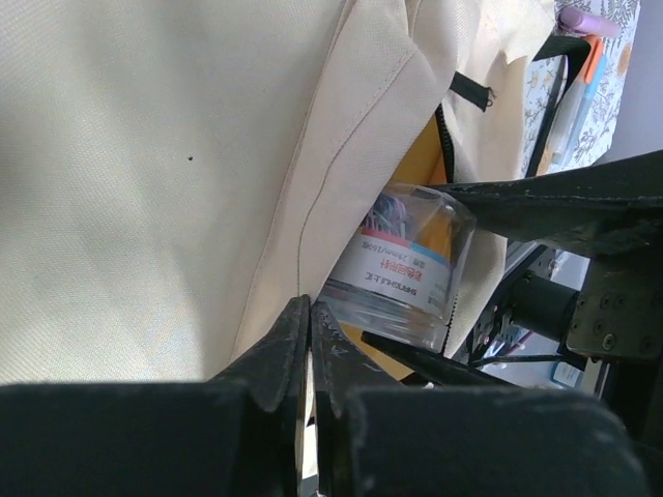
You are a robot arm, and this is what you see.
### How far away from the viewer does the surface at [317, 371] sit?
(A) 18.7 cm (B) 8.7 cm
(B) 8.7 cm

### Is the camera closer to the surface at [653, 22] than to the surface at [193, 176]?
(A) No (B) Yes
(A) No

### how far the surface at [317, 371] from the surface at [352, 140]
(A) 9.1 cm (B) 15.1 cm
(A) 9.1 cm

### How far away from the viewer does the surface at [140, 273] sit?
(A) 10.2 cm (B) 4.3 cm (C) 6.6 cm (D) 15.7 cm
(D) 15.7 cm

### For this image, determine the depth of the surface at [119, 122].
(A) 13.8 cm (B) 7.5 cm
(A) 13.8 cm

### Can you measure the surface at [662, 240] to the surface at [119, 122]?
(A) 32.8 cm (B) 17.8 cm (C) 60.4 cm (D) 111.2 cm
(B) 17.8 cm

